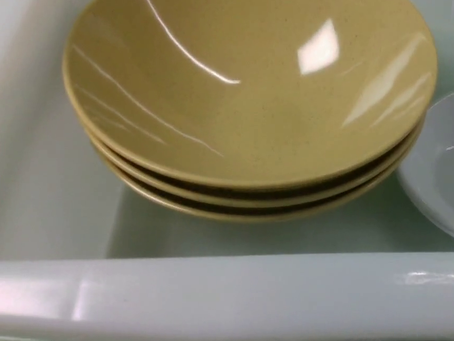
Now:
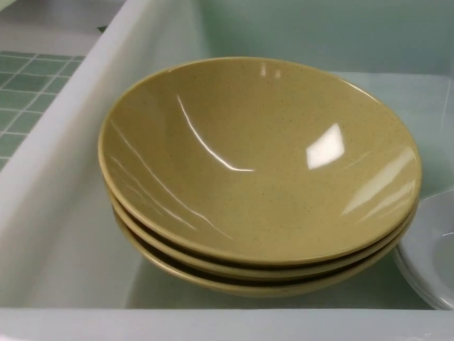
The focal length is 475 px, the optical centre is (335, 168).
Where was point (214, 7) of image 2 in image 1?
out of view
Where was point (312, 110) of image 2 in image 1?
[305, 3]
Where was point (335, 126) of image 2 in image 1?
[328, 21]
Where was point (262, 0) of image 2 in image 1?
out of view
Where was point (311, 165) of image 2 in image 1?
[304, 69]
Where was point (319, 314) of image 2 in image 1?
[313, 258]
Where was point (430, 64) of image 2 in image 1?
out of view
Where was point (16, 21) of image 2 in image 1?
out of view
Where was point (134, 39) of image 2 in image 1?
out of view
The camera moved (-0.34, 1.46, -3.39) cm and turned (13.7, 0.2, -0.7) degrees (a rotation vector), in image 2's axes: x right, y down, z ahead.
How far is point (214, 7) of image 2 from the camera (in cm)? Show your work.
In image 1: out of view, so can't triangulate
Depth ~ 57.8 cm
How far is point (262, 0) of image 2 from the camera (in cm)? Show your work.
In image 1: out of view, so can't triangulate
Depth ~ 58.3 cm
